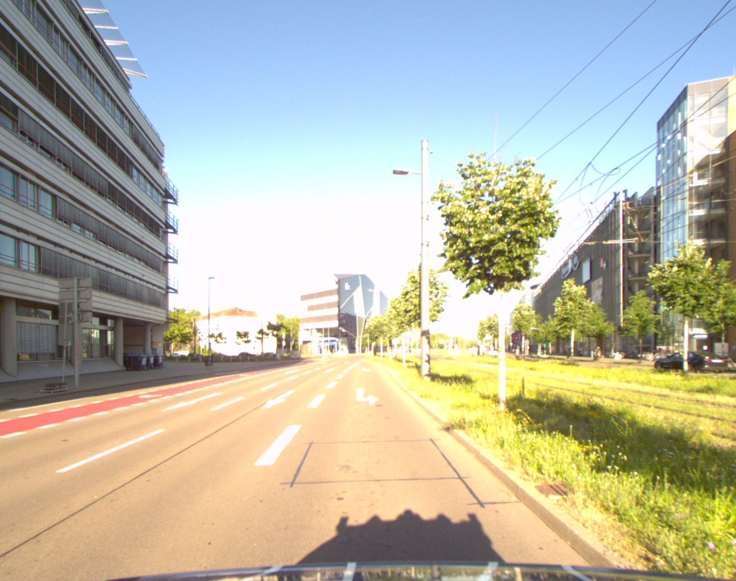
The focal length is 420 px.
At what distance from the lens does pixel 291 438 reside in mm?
7635

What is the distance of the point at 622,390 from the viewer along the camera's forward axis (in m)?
16.4

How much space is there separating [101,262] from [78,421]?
21.5 meters

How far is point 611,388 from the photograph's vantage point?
644 inches

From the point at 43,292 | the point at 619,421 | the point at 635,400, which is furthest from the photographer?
the point at 43,292

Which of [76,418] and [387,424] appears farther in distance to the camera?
[76,418]

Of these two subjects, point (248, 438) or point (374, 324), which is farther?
point (374, 324)

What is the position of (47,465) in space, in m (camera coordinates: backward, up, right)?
(-6.10, -2.76, -5.09)

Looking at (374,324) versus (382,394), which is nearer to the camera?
(382,394)

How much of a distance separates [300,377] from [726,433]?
66.0ft

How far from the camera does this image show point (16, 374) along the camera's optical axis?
19863mm

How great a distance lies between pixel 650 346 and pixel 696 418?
2284 inches

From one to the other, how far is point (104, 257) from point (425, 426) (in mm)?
28463

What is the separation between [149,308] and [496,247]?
1403 inches

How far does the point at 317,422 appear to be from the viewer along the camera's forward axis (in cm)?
930

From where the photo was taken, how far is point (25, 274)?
2068cm

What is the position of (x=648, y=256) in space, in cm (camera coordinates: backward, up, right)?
(-6082, 428, 3874)

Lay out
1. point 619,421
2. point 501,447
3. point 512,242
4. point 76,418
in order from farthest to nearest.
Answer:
point 76,418 > point 619,421 > point 512,242 > point 501,447

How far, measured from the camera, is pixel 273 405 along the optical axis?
41.4 feet

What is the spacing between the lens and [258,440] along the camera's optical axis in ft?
24.7

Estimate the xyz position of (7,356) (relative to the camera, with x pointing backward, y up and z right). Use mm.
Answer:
(-19622, -3244, -17741)

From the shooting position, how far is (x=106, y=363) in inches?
1165

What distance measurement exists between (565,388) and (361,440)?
13.8m
